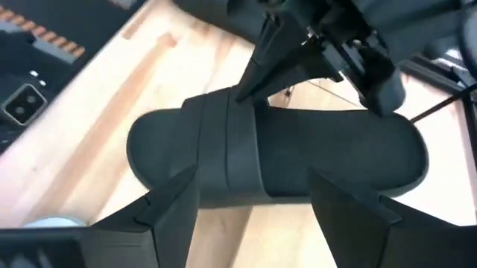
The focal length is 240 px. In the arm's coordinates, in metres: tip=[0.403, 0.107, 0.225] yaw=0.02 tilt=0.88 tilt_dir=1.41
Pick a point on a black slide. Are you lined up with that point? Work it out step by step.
Black slide: pixel (254, 145)
Going straight down, the gripper lands at: (206, 232)
Gap right in the image ≈ 0.016 m
Gap up in the image ≈ 0.044 m
Image right, in the arm's axes = (cos(yaw), sin(yaw)) = (cos(0.02), sin(0.02)) = (1.000, 0.020)
Image up, in the arm's axes = (-sin(yaw), cos(yaw)) = (-0.020, 1.000)
Move = gap right * image right + gap up * image up = 0.016 * (1.000, 0.020) + 0.044 * (-0.020, 1.000) = (0.015, 0.044) m
Target = tip + move = (0.403, 0.107) + (0.015, 0.044) = (0.418, 0.151) m
Length of the move = sqrt(0.015^2 + 0.044^2) = 0.046 m
Lined up (within 0.02 m)? 0.046 >= 0.02, so no
